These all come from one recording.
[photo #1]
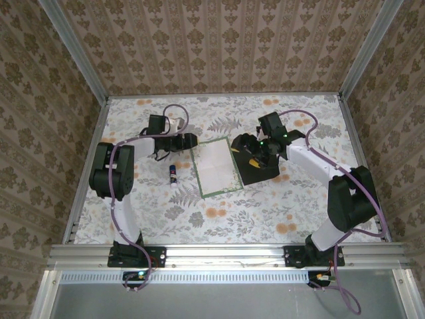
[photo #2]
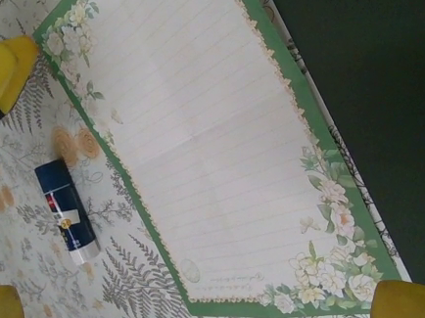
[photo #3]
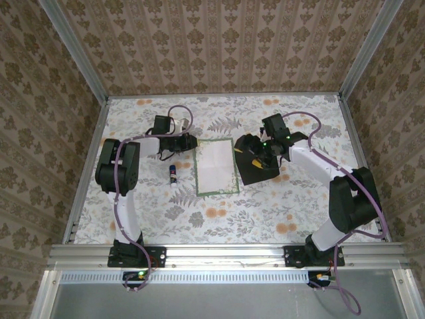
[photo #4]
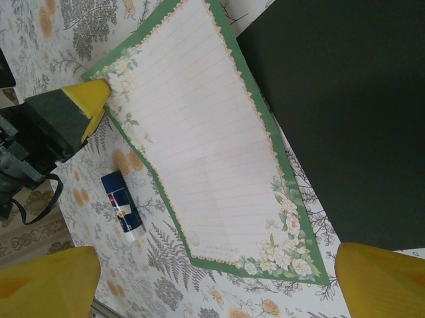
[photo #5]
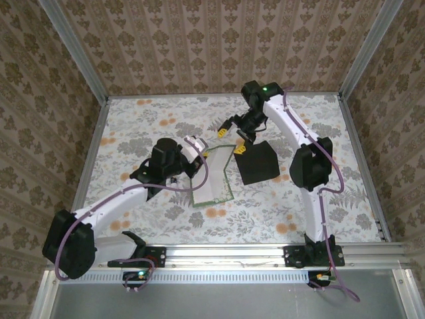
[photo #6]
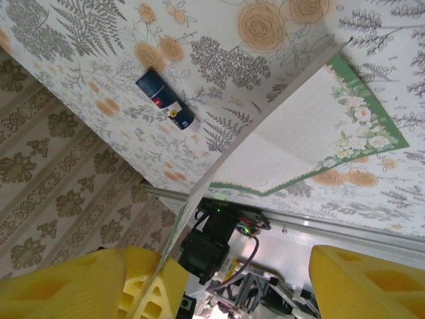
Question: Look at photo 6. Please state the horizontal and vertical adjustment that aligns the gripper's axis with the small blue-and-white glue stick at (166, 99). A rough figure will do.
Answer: The offset is 58 mm to the left and 4 mm up.

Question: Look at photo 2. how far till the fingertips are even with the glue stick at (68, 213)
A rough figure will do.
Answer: Estimated 222 mm.

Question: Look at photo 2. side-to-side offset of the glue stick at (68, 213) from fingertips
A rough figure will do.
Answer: My estimate is 111 mm to the left.

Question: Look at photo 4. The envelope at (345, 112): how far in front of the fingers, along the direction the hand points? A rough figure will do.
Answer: About 83 mm, forward only.

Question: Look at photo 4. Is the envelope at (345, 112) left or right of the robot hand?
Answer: Right, that's it.

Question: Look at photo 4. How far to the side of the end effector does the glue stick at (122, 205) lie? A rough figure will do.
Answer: Estimate: 122 mm to the left.

